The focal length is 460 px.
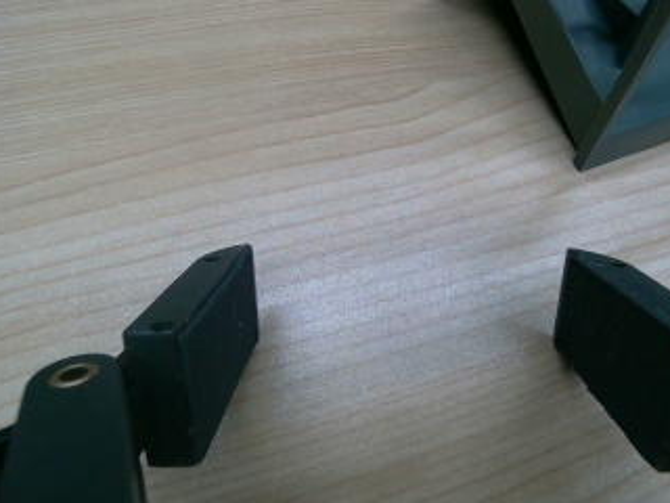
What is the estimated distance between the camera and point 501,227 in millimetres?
120

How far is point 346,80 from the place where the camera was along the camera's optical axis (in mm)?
148

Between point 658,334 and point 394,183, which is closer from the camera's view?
point 658,334

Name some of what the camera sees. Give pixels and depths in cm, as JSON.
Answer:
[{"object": "basket", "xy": [612, 103], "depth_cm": 10.9}]

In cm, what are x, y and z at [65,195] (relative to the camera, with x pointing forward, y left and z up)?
(13.0, 7.4, 1.5)

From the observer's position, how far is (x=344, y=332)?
0.109m

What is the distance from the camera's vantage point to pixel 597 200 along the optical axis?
0.123 meters

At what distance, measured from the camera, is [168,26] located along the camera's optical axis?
0.537ft

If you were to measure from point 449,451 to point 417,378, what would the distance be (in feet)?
0.055

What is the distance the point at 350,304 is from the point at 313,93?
2.85 inches

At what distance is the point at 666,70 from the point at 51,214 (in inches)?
6.84

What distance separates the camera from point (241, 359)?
8.5 cm

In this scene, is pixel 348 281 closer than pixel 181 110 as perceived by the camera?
Yes

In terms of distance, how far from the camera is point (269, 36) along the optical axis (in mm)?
159

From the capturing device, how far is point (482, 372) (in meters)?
0.103

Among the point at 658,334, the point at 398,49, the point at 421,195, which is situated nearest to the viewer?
the point at 658,334

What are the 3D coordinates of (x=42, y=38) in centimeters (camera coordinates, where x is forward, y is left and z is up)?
(16.2, 10.0, 7.3)

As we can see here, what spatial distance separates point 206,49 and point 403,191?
0.285 ft
